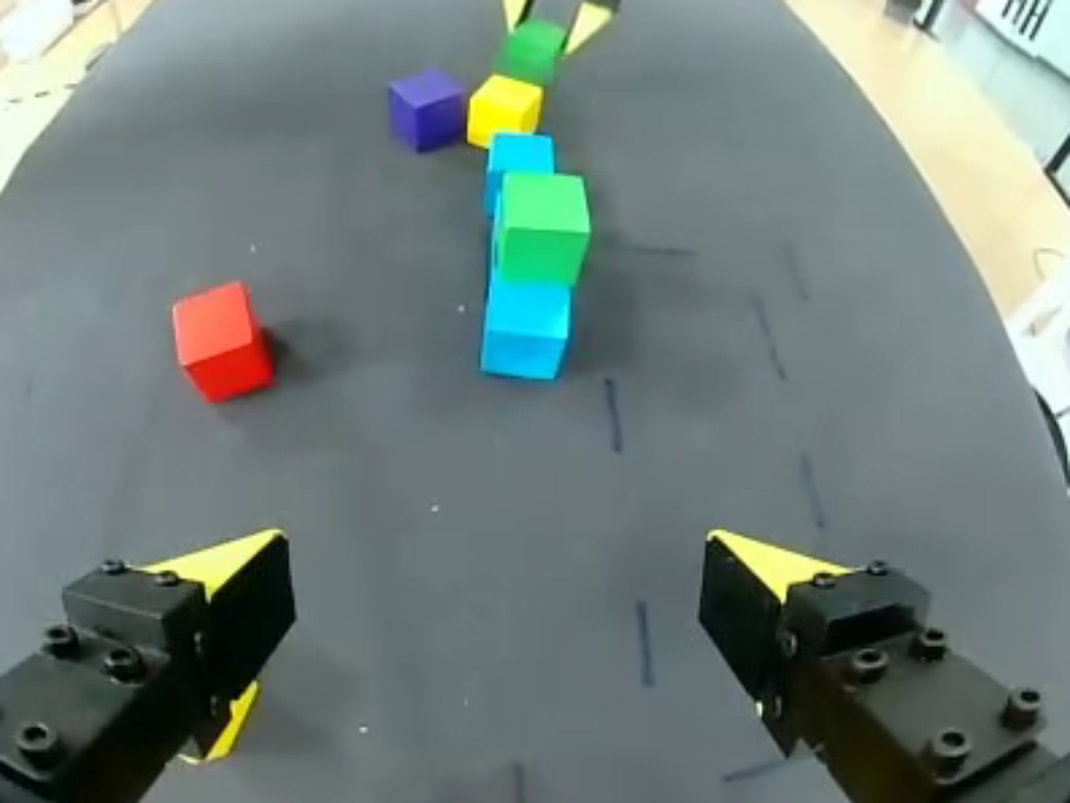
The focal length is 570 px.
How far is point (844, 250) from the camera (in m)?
0.29
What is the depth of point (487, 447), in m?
0.21
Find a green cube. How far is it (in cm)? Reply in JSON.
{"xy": [539, 225], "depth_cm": 19.0}
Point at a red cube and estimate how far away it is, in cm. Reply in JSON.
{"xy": [220, 339], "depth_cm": 18.6}
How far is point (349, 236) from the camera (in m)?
0.26
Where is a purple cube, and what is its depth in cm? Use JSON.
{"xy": [430, 101], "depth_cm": 27.5}
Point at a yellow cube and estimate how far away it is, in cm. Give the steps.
Position in the image: (509, 104)
Opposite edges: (468, 112), (539, 112)
Size in pixels = 539 - 468 = 71 px
Actual size ≈ 3.7 cm
Distance from the camera = focal length · actual size / size in pixels = 570 · 3.7 / 71 = 29.7 cm
